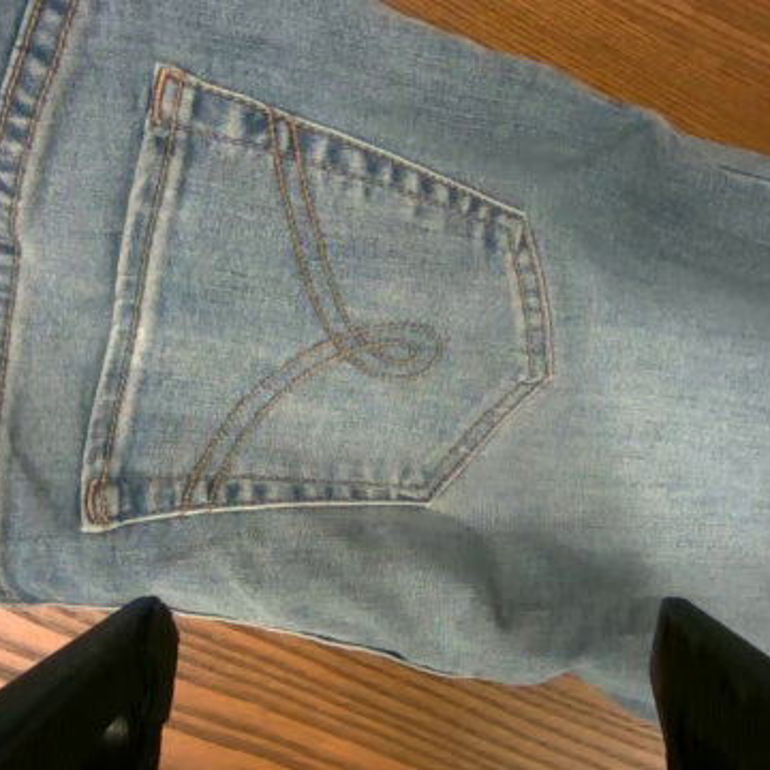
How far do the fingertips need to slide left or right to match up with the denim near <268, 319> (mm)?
52 mm left
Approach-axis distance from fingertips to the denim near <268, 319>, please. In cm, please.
about 15.9 cm
